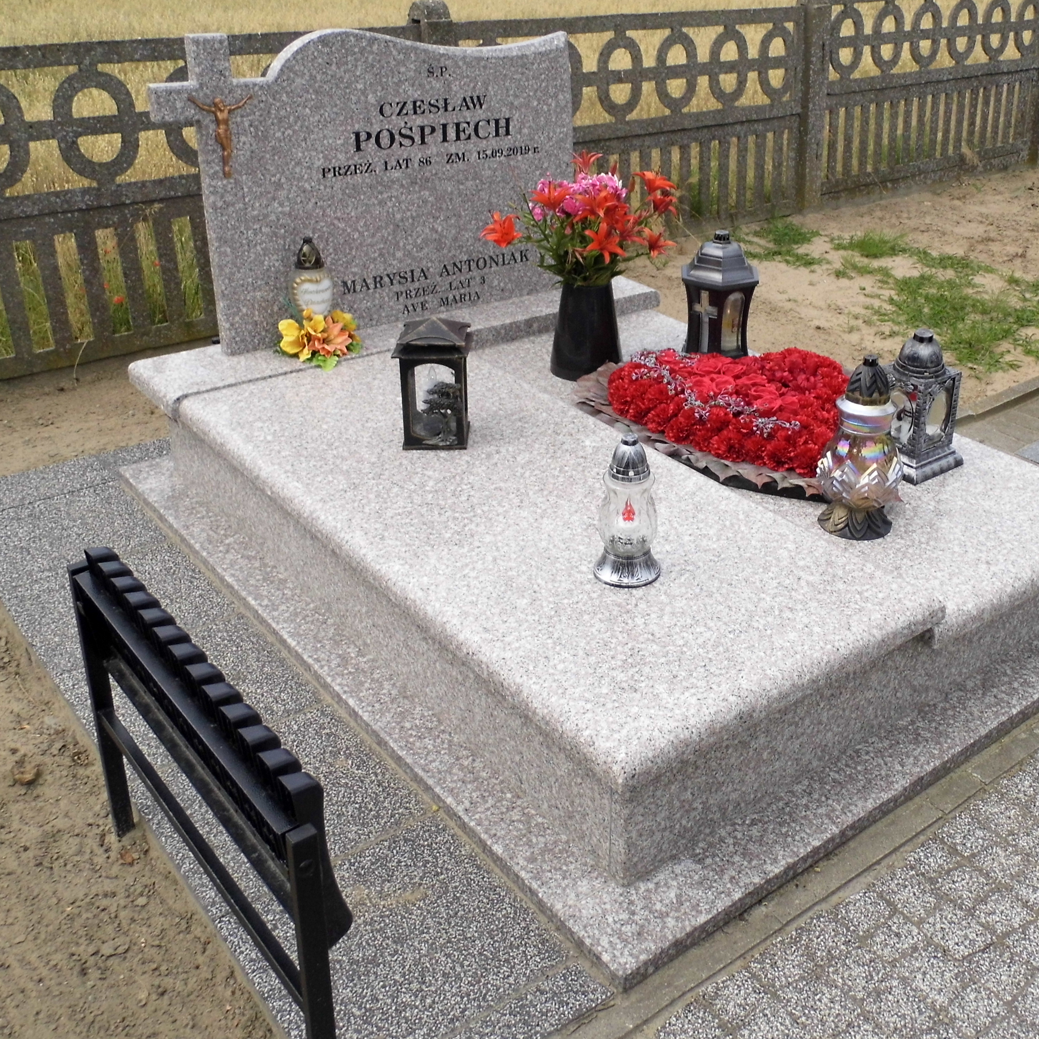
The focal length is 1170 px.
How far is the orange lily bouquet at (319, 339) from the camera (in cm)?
319.2
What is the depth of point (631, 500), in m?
2.087
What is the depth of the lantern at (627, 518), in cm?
215.0
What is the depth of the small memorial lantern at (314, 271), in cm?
321.0
